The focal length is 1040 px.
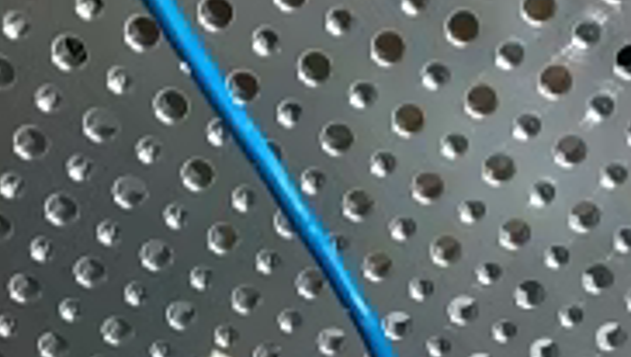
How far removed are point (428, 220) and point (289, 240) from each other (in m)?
0.040

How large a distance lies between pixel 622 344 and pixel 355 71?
114 mm

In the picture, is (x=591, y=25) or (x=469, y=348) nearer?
(x=591, y=25)

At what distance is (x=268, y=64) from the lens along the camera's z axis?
0.916 feet

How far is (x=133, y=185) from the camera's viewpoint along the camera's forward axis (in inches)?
11.82

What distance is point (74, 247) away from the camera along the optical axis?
0.304 m

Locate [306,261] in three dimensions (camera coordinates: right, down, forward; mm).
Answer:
(-3, 24, 300)

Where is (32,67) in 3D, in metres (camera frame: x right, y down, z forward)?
(-0.073, -0.028, 0.286)

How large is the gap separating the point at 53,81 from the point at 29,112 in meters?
0.012

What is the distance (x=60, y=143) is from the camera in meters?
0.293

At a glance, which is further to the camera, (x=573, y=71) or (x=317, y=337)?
(x=317, y=337)

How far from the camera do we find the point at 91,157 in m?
0.294

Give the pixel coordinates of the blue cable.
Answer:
[240, 129]

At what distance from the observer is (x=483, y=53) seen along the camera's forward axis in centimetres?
27.3

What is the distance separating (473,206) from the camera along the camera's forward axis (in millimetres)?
295

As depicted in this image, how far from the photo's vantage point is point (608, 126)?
0.277 meters
